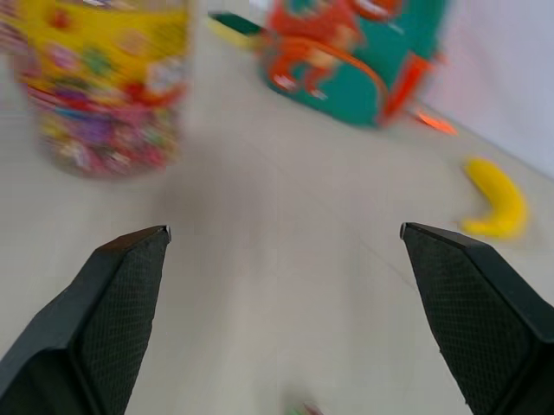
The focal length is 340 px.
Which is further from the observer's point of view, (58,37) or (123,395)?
(58,37)

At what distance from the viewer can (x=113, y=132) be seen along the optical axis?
0.28m

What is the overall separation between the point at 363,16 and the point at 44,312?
0.48 meters

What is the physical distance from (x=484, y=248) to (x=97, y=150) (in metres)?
0.30

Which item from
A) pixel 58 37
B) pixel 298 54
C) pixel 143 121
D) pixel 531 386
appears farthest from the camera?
pixel 298 54

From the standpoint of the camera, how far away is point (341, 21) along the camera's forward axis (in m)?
0.44

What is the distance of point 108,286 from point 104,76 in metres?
0.23

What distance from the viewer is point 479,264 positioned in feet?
0.23

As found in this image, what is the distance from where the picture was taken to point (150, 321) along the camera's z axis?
86 millimetres

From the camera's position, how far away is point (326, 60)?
1.537ft

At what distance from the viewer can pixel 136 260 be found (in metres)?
0.08

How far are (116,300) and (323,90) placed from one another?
470 mm

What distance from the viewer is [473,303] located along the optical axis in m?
0.07

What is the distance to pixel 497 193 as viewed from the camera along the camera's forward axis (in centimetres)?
41.9

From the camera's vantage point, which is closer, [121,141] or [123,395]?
[123,395]

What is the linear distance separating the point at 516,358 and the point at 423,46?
0.46m

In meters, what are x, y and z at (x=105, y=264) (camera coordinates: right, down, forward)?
(-0.034, 0.012, 0.070)

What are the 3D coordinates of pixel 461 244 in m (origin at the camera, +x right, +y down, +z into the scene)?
(0.042, 0.009, 0.076)

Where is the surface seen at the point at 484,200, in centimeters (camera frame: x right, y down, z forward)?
(27.4, -0.8, 43.8)

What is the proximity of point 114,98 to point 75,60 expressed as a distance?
0.04 m

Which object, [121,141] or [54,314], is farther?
[121,141]

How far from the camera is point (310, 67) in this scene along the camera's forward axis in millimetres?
479

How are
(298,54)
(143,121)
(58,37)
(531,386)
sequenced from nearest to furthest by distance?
(531,386), (58,37), (143,121), (298,54)
